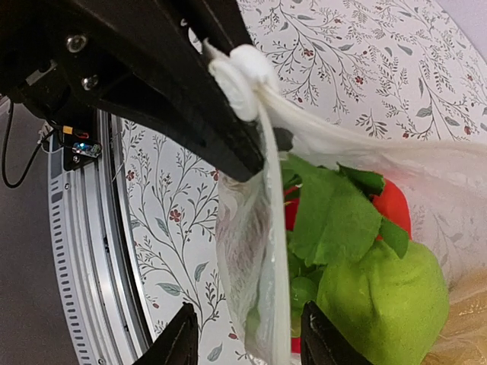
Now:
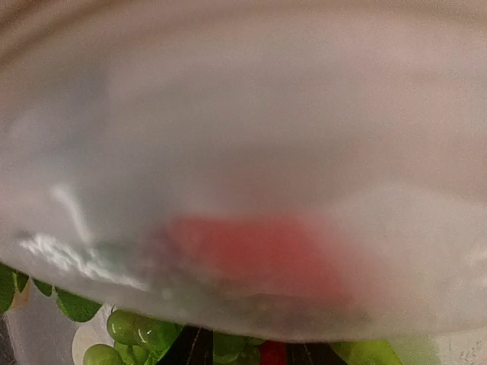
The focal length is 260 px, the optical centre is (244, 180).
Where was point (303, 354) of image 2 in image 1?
on the gripper
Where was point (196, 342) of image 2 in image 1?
on the gripper
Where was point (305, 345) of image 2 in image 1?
on the gripper
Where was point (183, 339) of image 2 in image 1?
on the gripper
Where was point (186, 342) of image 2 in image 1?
on the gripper
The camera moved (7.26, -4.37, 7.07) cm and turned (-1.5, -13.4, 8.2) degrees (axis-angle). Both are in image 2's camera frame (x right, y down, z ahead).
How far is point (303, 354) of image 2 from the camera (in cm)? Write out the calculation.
In image 1: it moves with the camera, so can't triangulate
Depth by eye ~ 6.2 cm
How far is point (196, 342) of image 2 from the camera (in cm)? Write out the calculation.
In image 1: it moves with the camera, so can't triangulate
Depth by eye ~ 6.8 cm
